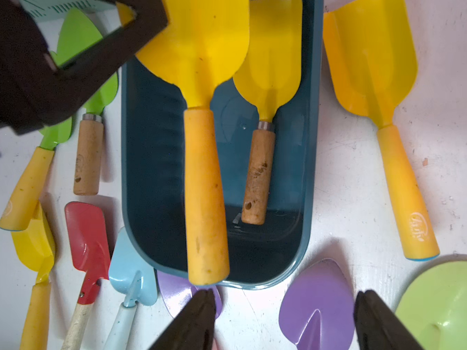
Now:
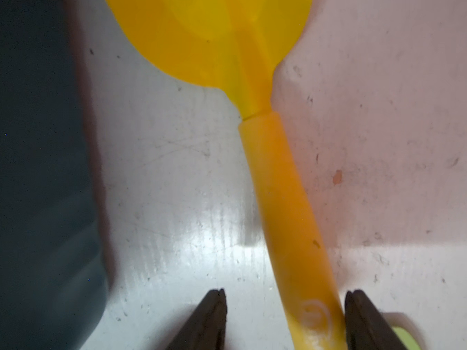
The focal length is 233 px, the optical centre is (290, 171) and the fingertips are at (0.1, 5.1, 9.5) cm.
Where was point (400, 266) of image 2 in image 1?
out of view
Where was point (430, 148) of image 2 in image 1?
out of view
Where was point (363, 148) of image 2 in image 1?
[440, 146]
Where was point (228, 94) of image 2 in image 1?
[372, 118]
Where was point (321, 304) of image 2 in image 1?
[422, 216]
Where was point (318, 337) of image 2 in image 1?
[420, 233]
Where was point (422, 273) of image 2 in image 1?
out of view
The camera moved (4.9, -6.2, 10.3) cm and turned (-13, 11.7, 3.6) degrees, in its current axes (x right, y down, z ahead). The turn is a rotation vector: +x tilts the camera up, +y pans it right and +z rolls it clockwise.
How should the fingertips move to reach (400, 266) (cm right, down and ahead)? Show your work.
In image 1: out of view, so can't triangulate
Depth ≈ 11.8 cm
Right of the camera ≈ 5.6 cm
Down from the camera ≈ 4.5 cm
From the fingertips = (right, down, depth) - fingertips = (5.6, 4.5, 11.8) - (0.1, 5.1, 9.5) = (5.5, -0.6, 2.3) cm
Would the fingertips close on that exact spot? no
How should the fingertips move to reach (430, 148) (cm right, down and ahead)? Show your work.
In image 1: out of view, so can't triangulate
Depth ≈ 10.1 cm
Right of the camera = (x - centre x) × depth / focal length = (430 - 290) × 10.1 / 233 = 6.1 cm
Down from the camera = (y - centre y) × depth / focal length = (148 - 171) × 10.1 / 233 = -1.0 cm
From the fingertips = (right, down, depth) - fingertips = (6.1, -1.0, 10.1) - (0.1, 5.1, 9.5) = (6.0, -6.1, 0.6) cm
Would the fingertips close on that exact spot? no
